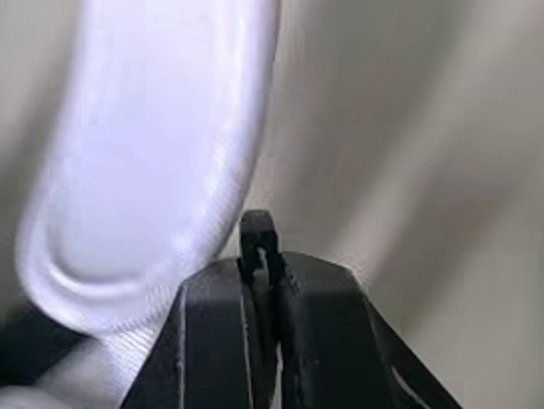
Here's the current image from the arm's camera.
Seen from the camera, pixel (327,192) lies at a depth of 17 cm.
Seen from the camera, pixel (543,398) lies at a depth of 13 cm.
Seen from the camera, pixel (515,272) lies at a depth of 14 cm.
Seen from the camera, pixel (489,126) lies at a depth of 15 cm.
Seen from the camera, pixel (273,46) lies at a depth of 10 cm.
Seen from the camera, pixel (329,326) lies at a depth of 8 cm.
